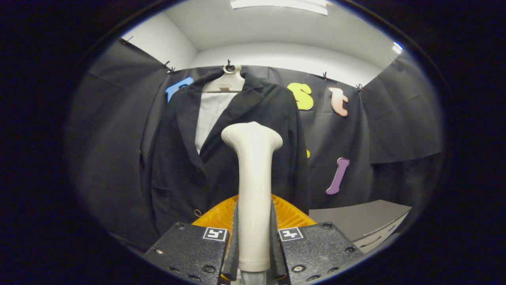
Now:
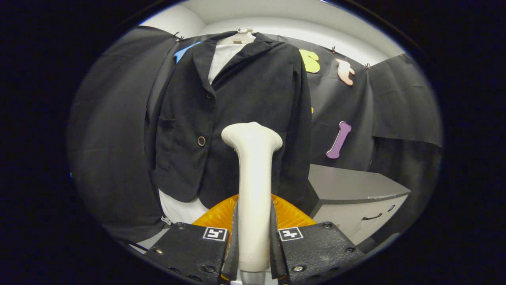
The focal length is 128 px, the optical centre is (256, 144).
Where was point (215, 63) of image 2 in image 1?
[201, 123]
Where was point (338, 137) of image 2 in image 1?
[337, 174]
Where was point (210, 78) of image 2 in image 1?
[197, 144]
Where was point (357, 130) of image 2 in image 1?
[355, 162]
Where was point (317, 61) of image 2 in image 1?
[310, 94]
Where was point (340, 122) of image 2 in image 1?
[338, 159]
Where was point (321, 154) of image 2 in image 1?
[321, 194]
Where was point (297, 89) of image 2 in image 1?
[294, 154]
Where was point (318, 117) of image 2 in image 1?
[316, 159]
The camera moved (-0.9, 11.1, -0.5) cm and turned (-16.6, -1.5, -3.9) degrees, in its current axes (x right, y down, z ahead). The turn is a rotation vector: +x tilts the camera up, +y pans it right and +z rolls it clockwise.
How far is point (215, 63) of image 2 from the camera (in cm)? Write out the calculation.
In image 1: (201, 123)
Lens distortion: too large to triangulate
Estimated depth ~ 27.7 cm
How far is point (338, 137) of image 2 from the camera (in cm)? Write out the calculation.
In image 1: (337, 174)
Lens distortion: too large to triangulate
Estimated depth ~ 73.9 cm
